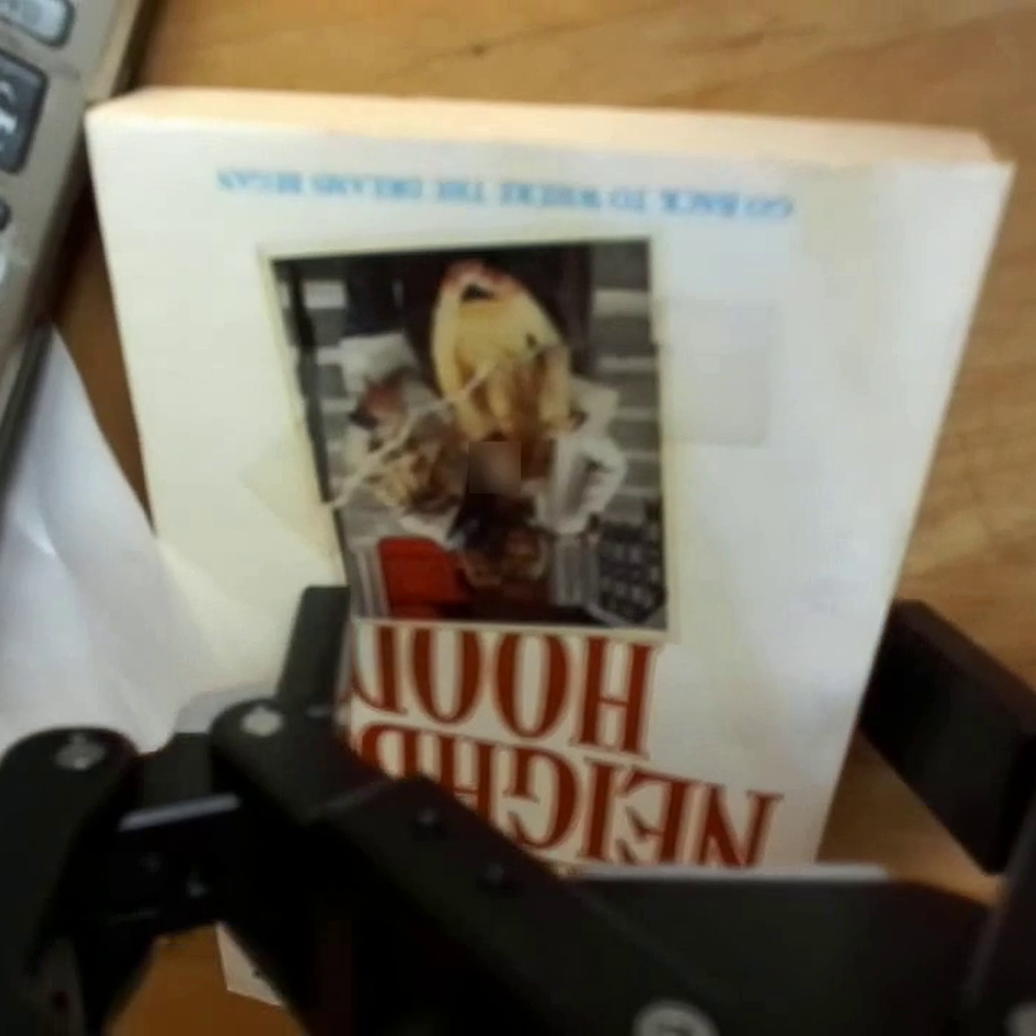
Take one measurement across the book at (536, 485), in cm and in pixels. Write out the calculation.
Real size ≈ 10.3 cm
Edges: (145, 466), (916, 504)
Size in pixels = √((916 - 145)² + (504 - 466)²) = 772 px
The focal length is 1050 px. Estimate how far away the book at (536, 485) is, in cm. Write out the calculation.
Depth = focal length × real size / size in pixels = 1050 × 10.3 / 772 = 14.0 cm
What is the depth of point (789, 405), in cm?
12.4
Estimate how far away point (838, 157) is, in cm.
11.1
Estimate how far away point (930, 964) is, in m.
0.085
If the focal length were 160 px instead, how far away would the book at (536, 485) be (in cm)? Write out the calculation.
Depth = focal length × real size / size in pixels = 160 × 10.3 / 772 = 2.1 cm
